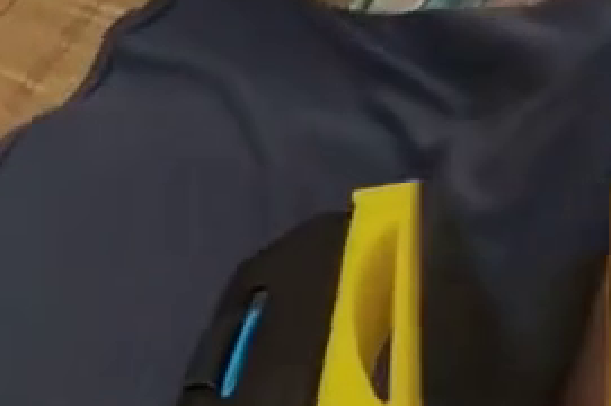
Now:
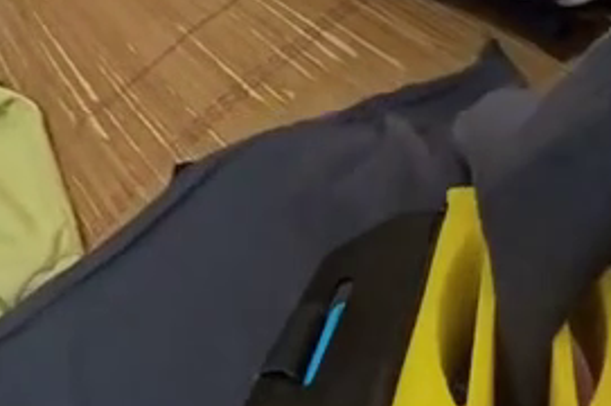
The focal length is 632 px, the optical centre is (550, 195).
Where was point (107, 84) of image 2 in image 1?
out of view
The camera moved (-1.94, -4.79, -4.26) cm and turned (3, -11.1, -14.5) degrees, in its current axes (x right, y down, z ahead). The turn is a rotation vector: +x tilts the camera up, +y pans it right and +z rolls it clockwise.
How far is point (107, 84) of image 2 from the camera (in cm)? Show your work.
Match in image 1: out of view, so can't triangulate
Depth ≈ 43.5 cm
